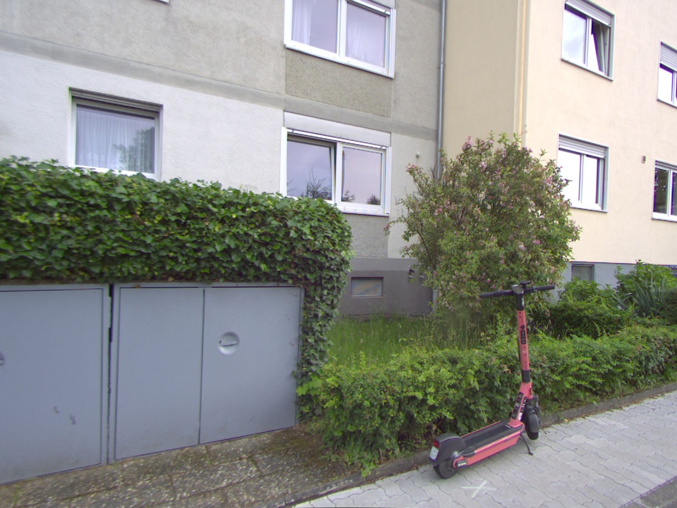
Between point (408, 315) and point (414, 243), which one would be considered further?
point (408, 315)

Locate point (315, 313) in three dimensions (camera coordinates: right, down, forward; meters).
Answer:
(-0.18, 0.45, 3.26)

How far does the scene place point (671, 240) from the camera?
10.6m

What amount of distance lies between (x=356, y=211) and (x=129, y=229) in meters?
5.95

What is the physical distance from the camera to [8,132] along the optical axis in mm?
5677

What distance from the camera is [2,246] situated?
233 centimetres

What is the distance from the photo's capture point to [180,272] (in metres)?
2.80

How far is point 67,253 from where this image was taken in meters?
2.46

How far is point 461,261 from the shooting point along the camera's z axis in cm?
537

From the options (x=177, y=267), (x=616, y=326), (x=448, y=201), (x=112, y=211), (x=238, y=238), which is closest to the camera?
(x=112, y=211)

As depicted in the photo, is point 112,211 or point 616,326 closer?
point 112,211

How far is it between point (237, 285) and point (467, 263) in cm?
316

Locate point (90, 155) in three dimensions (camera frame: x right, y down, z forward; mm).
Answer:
(-3764, -1438, 6428)

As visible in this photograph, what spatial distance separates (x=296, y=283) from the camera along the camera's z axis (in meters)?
3.19

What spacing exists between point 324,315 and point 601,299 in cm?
580

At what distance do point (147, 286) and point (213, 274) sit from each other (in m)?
0.42

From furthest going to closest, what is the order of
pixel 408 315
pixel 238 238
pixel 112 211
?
1. pixel 408 315
2. pixel 238 238
3. pixel 112 211

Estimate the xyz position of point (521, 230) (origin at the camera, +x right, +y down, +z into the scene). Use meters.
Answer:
(2.51, -0.31, 5.63)

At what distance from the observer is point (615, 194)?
9300 mm

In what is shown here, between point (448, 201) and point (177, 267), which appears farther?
point (448, 201)

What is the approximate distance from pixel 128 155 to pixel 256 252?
4.83 metres

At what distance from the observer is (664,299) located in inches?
212

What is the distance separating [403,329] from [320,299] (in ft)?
12.2
